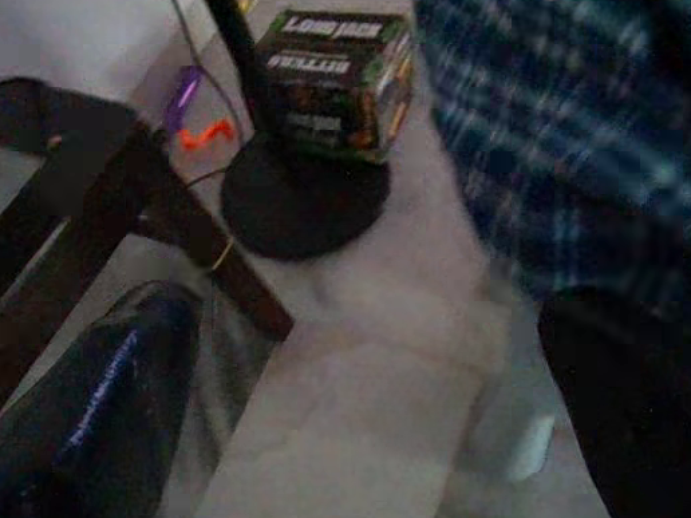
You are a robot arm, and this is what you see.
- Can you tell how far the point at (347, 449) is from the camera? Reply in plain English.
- The distance between the lens and the point at (347, 449) is 71.8 centimetres.
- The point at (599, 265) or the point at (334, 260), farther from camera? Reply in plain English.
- Of the point at (599, 265) and the point at (334, 260), the more remote from the camera is the point at (334, 260).
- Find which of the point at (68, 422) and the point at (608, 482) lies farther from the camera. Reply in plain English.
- Looking at the point at (68, 422) and the point at (608, 482), the one further back is the point at (608, 482).
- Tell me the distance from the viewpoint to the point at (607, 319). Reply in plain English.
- Measured from the camera, the point at (607, 319) is 8.1 centimetres away.
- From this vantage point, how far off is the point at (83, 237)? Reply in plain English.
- The point at (83, 237) sits 43.8 centimetres from the camera.
